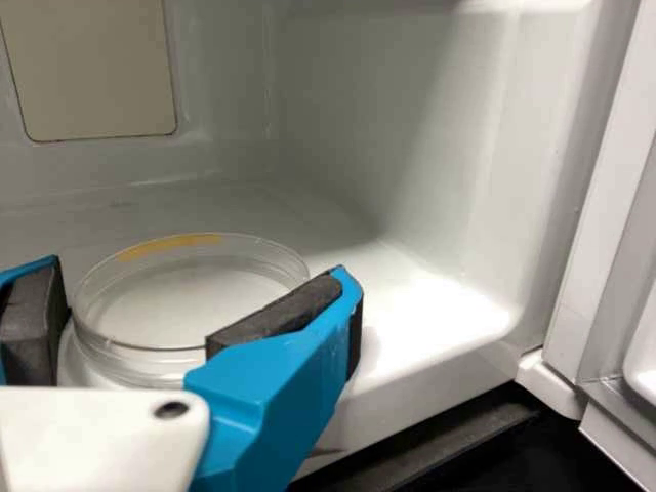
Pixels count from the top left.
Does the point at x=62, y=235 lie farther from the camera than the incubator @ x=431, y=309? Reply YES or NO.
YES

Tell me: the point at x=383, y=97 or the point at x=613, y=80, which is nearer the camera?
the point at x=613, y=80

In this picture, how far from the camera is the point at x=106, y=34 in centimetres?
32.3 centimeters

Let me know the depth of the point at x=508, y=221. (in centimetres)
20.2 centimeters

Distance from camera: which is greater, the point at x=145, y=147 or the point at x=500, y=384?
the point at x=145, y=147

